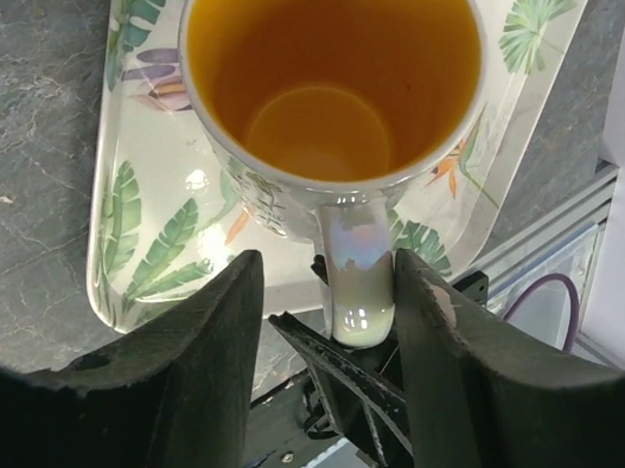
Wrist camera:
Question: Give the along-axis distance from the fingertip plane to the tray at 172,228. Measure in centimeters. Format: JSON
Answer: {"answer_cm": 7.6}

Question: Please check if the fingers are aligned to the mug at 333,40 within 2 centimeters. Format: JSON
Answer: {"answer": false}

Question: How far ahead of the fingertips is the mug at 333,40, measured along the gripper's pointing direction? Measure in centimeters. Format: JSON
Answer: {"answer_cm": 6.3}

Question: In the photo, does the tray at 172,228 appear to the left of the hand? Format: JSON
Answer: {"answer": true}

